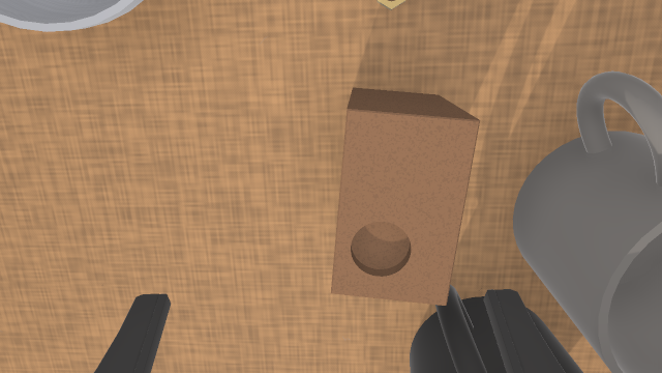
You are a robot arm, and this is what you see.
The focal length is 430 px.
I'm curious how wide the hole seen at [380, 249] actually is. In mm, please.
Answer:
21
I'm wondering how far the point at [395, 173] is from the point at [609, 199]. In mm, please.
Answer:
82
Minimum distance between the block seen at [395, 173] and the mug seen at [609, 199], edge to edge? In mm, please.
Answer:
47
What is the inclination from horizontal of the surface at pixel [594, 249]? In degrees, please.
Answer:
90
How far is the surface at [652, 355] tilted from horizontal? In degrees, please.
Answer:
90
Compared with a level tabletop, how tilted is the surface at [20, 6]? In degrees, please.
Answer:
69
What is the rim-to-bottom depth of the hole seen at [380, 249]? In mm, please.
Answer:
5
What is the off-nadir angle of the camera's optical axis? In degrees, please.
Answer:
18
